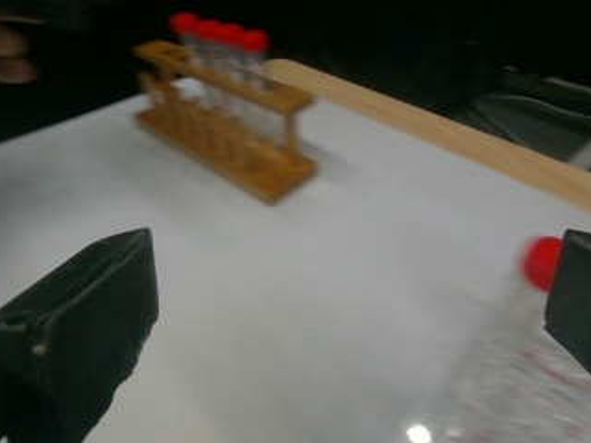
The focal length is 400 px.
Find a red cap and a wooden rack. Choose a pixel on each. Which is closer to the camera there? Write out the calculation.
Red cap: at (540, 263), depth ≈ 14.8 cm
Wooden rack: at (263, 161), depth ≈ 40.0 cm
Depths: 14.8 < 40.0
Closer to the camera: red cap
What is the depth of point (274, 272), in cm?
31.4
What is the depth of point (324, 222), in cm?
35.4
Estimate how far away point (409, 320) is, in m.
0.28
